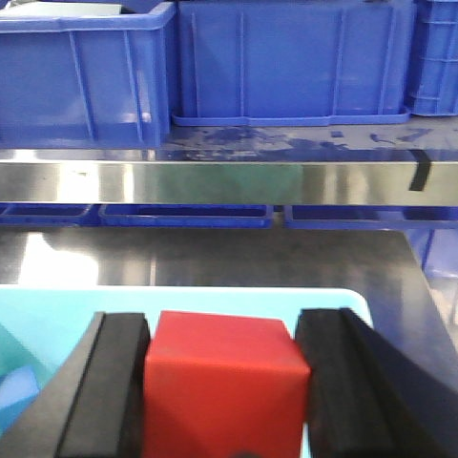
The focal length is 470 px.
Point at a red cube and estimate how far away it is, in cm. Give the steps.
Pixel: (227, 377)
Edges: (144, 384), (307, 386)
Span in the image = sqrt((307 - 144)^2 + (386 - 384)^2) = 163 px
Real span ≈ 3.3 cm
Depth = focal length * real span / span in the image = 470 * 3.3 / 163 = 9.5 cm
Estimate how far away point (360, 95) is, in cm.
69.9
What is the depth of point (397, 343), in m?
0.454
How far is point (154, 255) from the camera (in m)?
0.584
